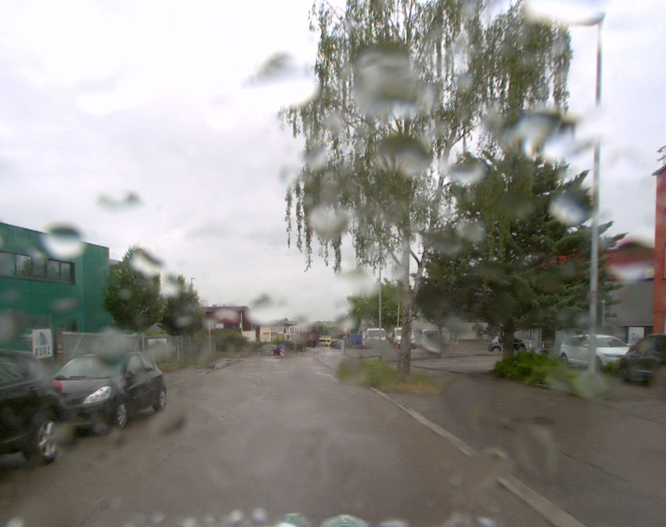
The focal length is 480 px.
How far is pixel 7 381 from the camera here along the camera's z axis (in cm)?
596

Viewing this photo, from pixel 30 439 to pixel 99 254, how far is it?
34.2 m

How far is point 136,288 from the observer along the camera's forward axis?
3287 centimetres

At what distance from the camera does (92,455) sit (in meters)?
6.39

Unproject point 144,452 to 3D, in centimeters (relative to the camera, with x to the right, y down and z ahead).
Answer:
(-281, 274, 660)

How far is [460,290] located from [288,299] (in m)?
36.1

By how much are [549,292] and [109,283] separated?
2874 centimetres

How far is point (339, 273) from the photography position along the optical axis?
51.5ft

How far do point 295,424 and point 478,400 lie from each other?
15.7 feet

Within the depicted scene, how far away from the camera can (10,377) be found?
19.4 ft

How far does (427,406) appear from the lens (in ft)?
34.8

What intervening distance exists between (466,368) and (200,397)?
11974mm

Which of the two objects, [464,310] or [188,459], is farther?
[464,310]

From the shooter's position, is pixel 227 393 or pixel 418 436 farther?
pixel 227 393

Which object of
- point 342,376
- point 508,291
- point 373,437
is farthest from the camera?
point 342,376

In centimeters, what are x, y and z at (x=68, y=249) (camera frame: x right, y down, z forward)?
(-1864, -87, 3346)

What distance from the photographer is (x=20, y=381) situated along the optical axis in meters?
6.00

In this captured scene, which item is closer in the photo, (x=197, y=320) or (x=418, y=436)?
(x=418, y=436)

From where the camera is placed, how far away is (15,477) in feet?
17.6

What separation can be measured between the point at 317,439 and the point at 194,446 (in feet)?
6.44

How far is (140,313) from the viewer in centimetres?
3326

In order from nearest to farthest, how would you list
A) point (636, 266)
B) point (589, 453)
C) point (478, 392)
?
1. point (589, 453)
2. point (478, 392)
3. point (636, 266)

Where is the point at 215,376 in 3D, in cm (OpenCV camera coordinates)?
(-571, 539, 2224)
